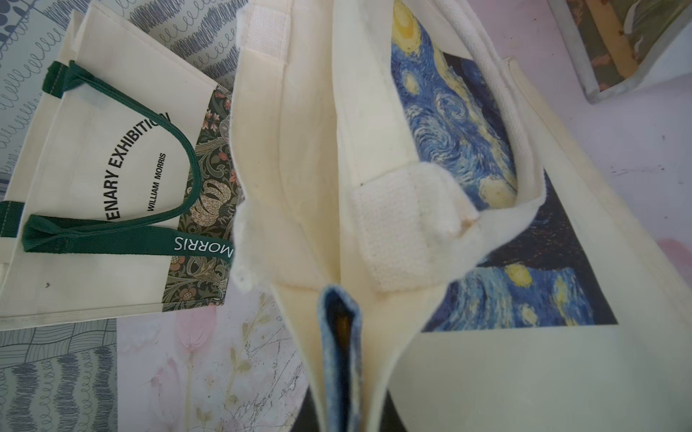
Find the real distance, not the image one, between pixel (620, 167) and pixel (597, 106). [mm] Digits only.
70
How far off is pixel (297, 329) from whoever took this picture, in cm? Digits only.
7.9
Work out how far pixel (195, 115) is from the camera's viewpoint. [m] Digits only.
0.378
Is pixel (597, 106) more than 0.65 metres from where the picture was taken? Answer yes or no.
no
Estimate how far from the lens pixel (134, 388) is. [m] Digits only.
0.482
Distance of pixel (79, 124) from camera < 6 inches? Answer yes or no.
no
